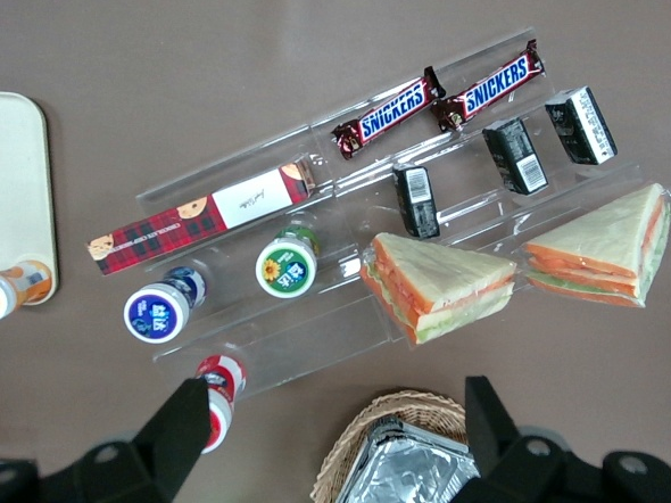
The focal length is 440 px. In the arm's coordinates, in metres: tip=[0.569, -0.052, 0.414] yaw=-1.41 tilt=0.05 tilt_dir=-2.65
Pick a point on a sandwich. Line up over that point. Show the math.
Sandwich: at (609, 247)
Spot straight below the gripper: (356, 214)
Gap right in the image: about 0.205 m
Gap up in the image: about 0.000 m
Image right, in the arm's axes = (cos(yaw), sin(yaw)) = (cos(-1.41), sin(-1.41)) = (0.160, -0.987)
Image up, in the arm's axes = (-sin(yaw), cos(yaw)) = (0.987, 0.160)
Move = gap right * image right + gap up * image up = 0.205 * (0.160, -0.987) + 0.000 * (0.987, 0.160) = (0.033, -0.202) m
Goal = tip + move = (0.569, -0.052) + (0.033, -0.202) = (0.602, -0.254) m
Length of the move = sqrt(0.033^2 + (-0.202)^2) = 0.205 m
Lined up to begin with (within 0.02 m)? 0.205 >= 0.02, so no
